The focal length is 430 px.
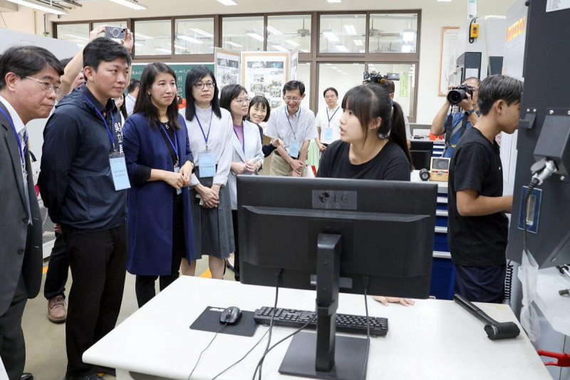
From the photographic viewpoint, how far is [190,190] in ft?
8.43

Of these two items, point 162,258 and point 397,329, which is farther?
point 162,258

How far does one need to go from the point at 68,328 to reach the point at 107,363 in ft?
2.99

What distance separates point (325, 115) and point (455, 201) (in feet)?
14.7

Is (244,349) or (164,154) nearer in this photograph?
(244,349)

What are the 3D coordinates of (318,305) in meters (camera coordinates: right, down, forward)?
(0.08, 0.28, 1.03)

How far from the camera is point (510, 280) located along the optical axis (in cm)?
221

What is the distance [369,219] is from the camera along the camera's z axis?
1.04 metres

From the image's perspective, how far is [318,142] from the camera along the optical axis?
18.6 feet

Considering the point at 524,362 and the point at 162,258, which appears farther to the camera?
the point at 162,258

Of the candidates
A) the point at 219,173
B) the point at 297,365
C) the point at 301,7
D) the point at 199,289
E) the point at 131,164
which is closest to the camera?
the point at 297,365

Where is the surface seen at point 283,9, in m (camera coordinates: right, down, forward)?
(-0.03, -3.32, 7.96)

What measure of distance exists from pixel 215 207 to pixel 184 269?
425 millimetres

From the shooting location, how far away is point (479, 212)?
5.41ft

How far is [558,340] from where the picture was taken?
1582mm

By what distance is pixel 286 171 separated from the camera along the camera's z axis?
4.33m

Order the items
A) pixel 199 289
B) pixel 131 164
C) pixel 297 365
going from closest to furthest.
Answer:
pixel 297 365 < pixel 199 289 < pixel 131 164

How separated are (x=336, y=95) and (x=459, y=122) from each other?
9.59ft

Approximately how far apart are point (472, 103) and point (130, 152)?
6.68ft

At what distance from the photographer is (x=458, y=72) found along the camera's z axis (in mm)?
3834

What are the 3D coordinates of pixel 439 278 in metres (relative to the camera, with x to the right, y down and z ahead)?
(0.95, 0.55, 2.67)

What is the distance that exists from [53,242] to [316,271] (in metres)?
3.34

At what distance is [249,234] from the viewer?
1.13 metres
